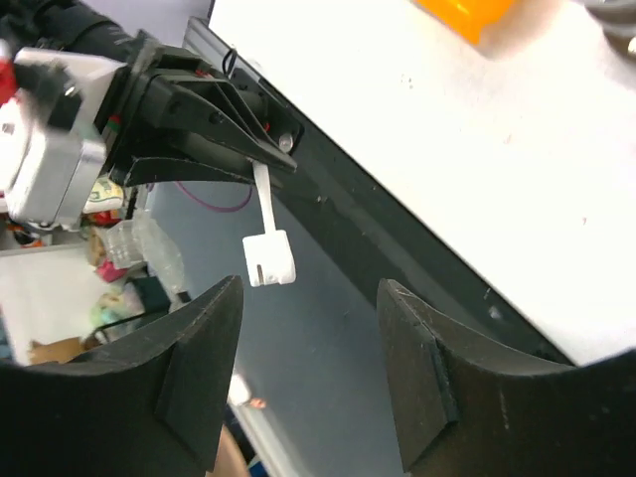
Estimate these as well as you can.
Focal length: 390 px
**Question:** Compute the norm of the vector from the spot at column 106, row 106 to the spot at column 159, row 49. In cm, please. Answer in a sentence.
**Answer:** The distance is about 3.8cm.

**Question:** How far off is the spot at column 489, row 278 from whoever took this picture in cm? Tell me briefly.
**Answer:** Estimated at 41.6cm.

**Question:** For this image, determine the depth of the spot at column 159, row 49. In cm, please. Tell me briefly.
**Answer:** About 19.2cm from the camera.

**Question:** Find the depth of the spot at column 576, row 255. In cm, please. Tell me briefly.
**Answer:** About 35.6cm.

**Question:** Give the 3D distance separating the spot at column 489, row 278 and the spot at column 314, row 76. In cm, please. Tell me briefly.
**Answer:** About 36.2cm.

